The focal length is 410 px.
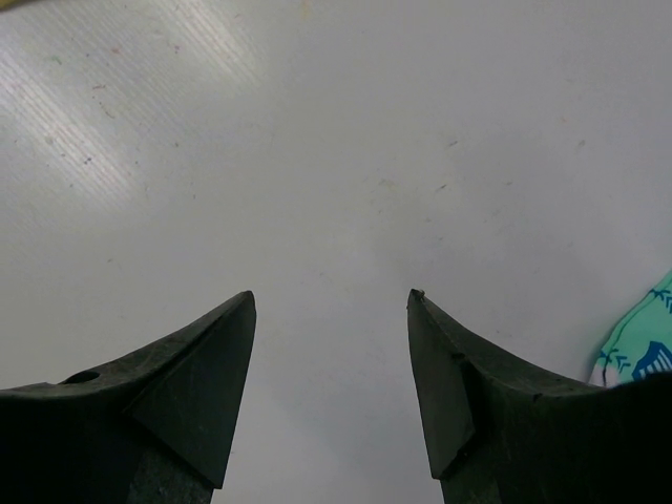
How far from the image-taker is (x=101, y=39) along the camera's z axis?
283 millimetres

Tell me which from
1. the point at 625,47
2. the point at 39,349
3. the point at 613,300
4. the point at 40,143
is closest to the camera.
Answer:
the point at 40,143

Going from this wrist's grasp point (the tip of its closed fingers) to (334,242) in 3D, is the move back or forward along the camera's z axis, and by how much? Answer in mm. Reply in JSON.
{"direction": "forward", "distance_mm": 188}

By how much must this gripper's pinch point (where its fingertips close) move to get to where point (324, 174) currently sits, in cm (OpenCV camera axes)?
(-1.0, -7.8, 17.7)

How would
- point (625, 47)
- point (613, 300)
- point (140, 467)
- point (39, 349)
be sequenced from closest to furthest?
point (140, 467) → point (39, 349) → point (625, 47) → point (613, 300)

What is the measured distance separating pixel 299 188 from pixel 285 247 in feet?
0.16

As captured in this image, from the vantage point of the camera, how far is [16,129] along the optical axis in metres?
0.28

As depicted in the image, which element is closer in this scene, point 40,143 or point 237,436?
point 40,143

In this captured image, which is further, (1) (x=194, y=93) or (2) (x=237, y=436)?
(2) (x=237, y=436)

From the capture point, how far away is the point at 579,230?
0.37 m

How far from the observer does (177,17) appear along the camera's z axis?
0.29m

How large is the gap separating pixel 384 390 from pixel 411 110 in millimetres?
241

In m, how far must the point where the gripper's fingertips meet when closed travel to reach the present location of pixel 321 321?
0.20

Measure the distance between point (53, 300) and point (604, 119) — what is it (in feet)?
1.56

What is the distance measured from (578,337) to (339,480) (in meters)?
0.27

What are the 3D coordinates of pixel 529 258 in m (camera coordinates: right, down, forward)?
(0.167, 0.008, 0.370)

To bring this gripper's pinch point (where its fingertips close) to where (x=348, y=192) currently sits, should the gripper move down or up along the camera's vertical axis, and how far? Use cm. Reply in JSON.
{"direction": "up", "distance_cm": 6.4}

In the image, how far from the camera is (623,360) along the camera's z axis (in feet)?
1.23

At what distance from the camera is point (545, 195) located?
0.36 meters

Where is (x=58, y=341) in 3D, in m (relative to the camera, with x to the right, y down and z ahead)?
(-0.222, 0.071, 0.317)

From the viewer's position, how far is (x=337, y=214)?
33.4 cm

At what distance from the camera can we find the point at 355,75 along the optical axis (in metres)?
0.32

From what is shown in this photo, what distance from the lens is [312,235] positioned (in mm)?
334

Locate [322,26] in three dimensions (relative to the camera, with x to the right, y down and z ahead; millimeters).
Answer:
(-16, -165, 304)

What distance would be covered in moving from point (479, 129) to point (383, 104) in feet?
0.27

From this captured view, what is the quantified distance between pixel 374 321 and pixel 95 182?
24.3cm

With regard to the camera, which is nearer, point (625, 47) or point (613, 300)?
point (625, 47)
